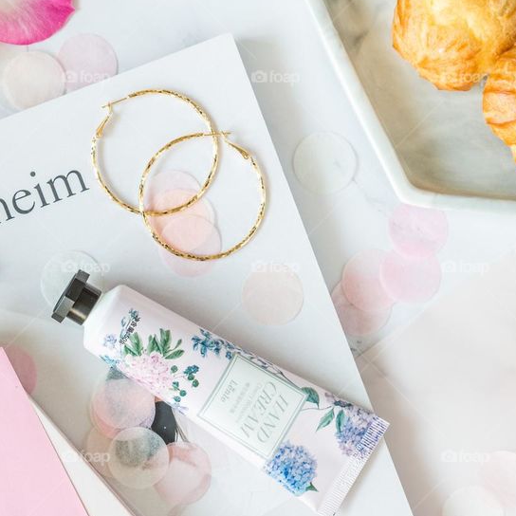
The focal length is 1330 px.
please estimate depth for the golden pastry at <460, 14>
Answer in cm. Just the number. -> 46.5
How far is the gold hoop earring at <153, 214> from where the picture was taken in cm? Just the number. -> 49.7
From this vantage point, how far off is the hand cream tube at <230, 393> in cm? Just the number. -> 48.0
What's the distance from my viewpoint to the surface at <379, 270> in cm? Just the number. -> 50.5
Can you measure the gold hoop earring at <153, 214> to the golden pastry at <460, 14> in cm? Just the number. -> 13.1
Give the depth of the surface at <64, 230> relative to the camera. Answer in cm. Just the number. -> 49.6
